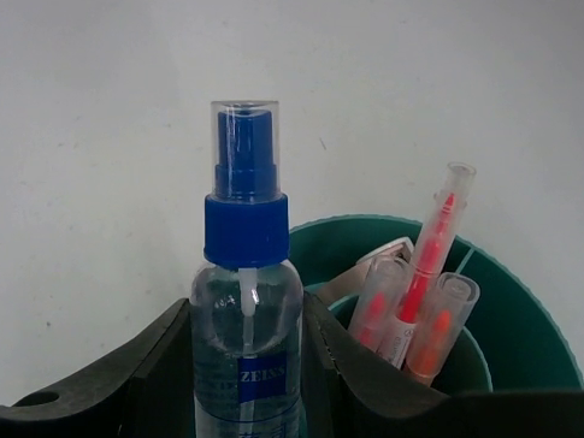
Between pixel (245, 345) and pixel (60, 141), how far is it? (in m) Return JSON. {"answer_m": 0.286}
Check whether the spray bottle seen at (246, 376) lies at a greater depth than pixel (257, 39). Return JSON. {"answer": false}
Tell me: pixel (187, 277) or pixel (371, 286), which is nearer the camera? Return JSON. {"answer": "pixel (371, 286)"}
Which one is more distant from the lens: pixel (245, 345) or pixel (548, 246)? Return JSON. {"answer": "pixel (548, 246)"}
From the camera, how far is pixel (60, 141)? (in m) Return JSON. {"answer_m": 0.343}
